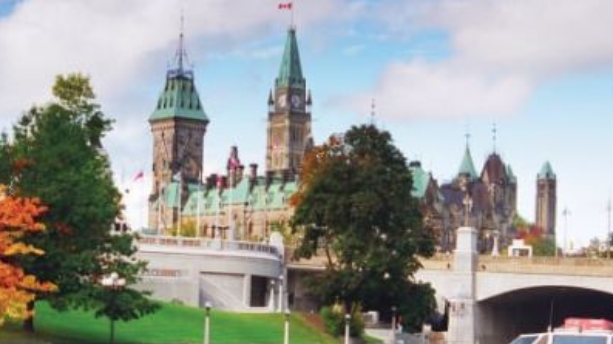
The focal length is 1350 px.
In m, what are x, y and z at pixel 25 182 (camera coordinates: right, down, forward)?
(-12.28, 0.45, 58.37)

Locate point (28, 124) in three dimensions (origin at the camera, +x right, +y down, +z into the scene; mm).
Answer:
(-13075, -2278, 62952)

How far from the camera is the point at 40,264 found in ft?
189

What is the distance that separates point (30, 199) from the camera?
53.6m

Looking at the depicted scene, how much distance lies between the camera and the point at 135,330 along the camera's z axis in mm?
77157

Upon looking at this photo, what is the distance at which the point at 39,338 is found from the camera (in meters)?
61.0

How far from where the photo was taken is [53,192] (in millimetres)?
57908

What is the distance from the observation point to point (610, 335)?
113 feet

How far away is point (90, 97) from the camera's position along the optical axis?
205ft

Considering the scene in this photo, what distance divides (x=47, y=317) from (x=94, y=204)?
14173mm

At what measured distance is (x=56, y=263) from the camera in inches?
2278

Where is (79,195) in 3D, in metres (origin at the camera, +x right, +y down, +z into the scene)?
(-10.02, 1.01, 59.15)

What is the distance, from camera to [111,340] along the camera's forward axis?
59.2 m
